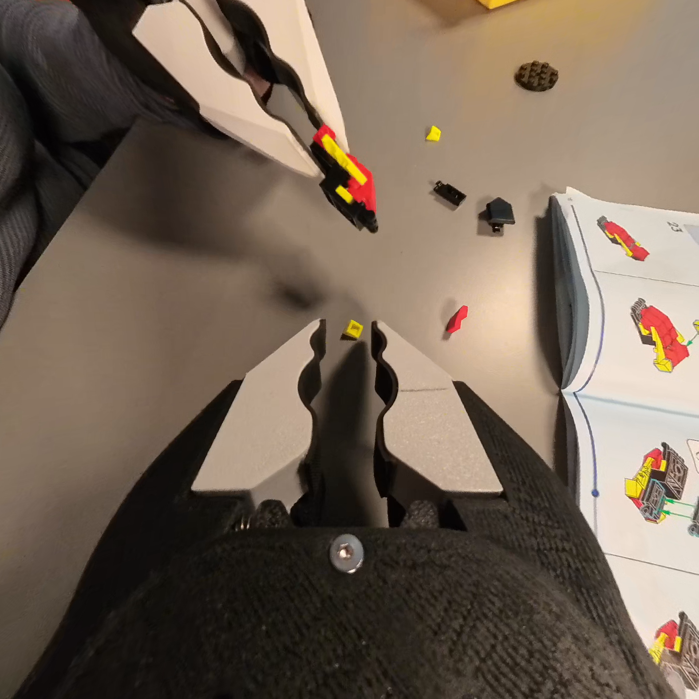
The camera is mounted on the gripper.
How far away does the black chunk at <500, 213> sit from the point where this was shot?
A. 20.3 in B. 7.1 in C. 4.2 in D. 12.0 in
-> B. 7.1 in
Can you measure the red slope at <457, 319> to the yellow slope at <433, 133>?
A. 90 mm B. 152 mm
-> B. 152 mm
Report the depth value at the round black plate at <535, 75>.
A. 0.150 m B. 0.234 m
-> B. 0.234 m
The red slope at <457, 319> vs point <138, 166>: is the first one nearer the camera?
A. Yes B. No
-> A. Yes
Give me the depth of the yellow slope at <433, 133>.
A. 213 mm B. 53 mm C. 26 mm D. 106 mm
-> A. 213 mm
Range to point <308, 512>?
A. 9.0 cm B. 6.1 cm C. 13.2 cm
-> C. 13.2 cm
